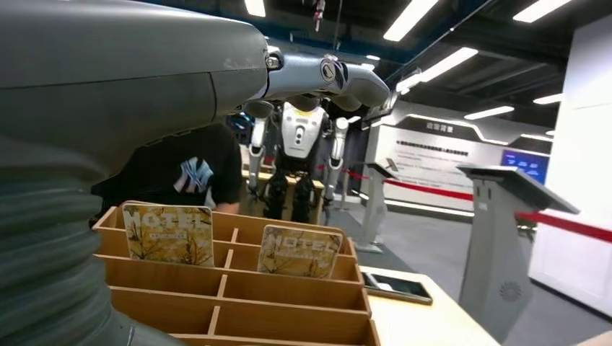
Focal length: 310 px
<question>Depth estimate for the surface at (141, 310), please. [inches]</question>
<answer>Approximately 6.8 inches</answer>
